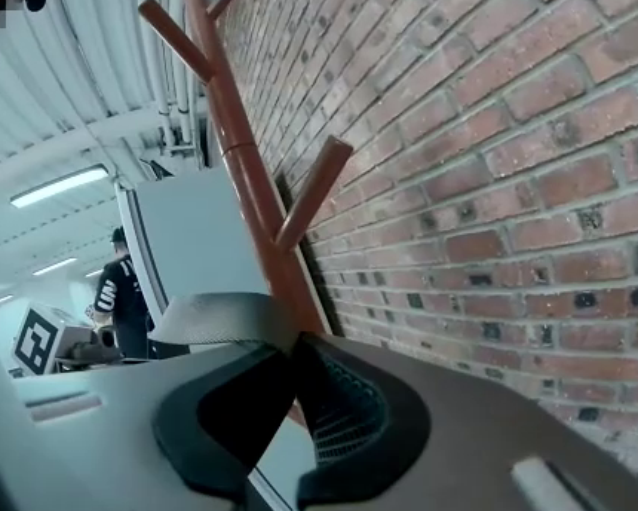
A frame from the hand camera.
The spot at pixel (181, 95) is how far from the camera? The camera is 1.257 m from the spot at pixel (181, 95).
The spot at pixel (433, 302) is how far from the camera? The camera is 0.472 m from the spot at pixel (433, 302).
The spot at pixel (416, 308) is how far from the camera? The camera is 0.526 m from the spot at pixel (416, 308).
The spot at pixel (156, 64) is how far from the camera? The camera is 0.888 m from the spot at pixel (156, 64).
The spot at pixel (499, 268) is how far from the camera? The camera is 0.321 m from the spot at pixel (499, 268).
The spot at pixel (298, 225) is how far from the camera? The camera is 0.153 m from the spot at pixel (298, 225).
